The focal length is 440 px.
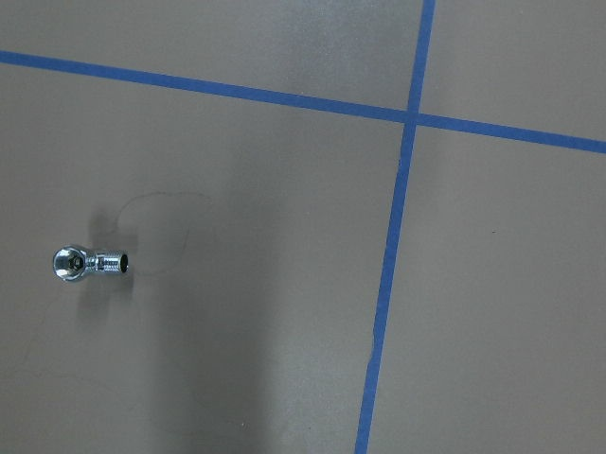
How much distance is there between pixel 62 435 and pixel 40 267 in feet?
0.464

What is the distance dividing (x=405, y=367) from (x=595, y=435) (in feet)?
0.553

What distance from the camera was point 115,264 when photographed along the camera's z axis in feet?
1.067

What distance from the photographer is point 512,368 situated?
362 mm

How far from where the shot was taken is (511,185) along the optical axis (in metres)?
0.364

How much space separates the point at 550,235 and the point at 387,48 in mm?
207

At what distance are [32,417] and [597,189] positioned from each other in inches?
20.02

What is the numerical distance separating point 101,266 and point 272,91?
0.193 meters

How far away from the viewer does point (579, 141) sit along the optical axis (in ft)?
1.194

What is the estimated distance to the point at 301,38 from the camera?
0.366 metres

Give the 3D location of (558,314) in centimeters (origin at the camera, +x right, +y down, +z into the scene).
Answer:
(21.2, 7.4, 36.3)

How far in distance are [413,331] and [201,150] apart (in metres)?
0.232

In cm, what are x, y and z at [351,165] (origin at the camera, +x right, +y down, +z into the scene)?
(4.1, -5.0, 36.5)

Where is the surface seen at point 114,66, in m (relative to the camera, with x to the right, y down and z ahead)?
(-0.159, -0.133, 0.366)

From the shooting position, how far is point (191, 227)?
364mm

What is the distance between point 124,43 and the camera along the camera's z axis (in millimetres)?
366

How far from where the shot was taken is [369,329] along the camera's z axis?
0.362 m

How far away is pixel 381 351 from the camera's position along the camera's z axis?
362 mm
